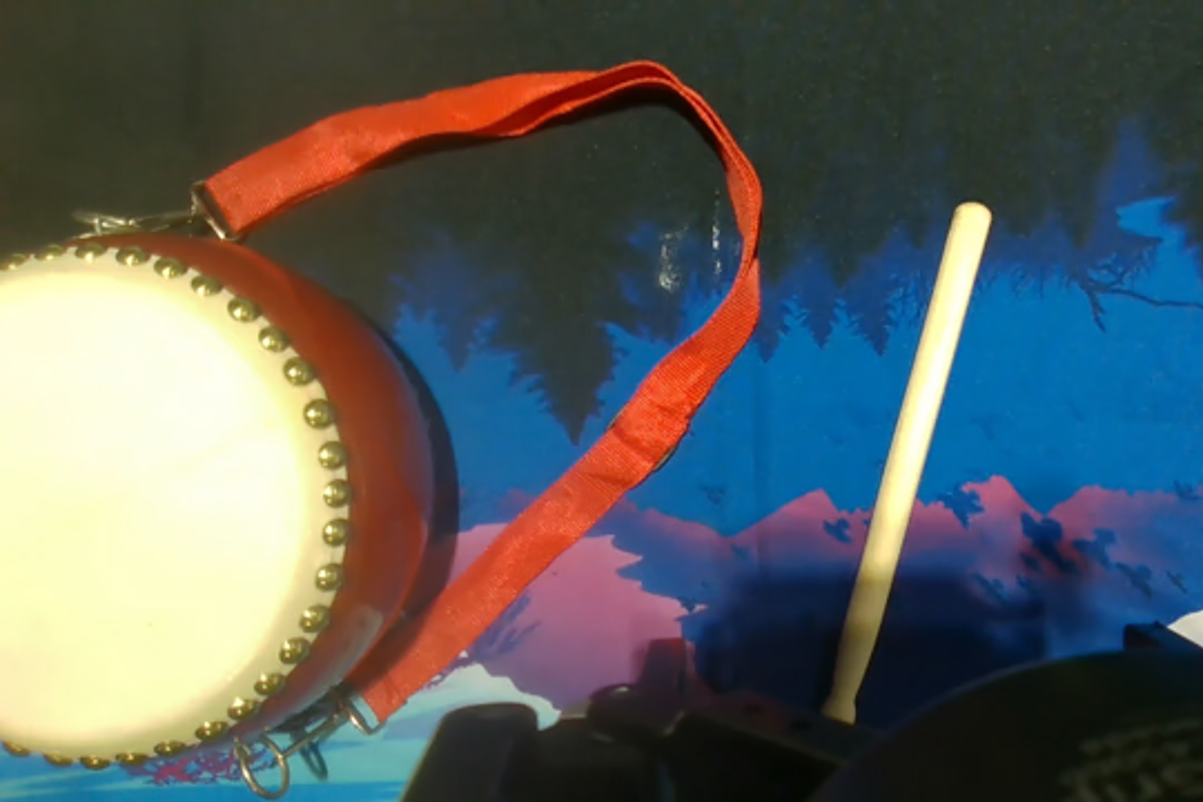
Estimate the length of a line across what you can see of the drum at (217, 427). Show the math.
True size ≈ 16.8 cm
Edge pixels: (217, 241), (217, 745)
Size in the image = 745 − 241 = 504 px
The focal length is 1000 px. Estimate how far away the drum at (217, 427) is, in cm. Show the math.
Depth = focal length × true size / size in the image = 1000 × 16.8 / 504 = 33.3 cm
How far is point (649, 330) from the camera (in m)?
0.42
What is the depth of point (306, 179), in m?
0.42
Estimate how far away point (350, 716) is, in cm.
42.3
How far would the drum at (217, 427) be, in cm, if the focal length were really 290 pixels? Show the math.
Depth = focal length × true size / size in the image = 290 × 16.8 / 504 = 9.7 cm
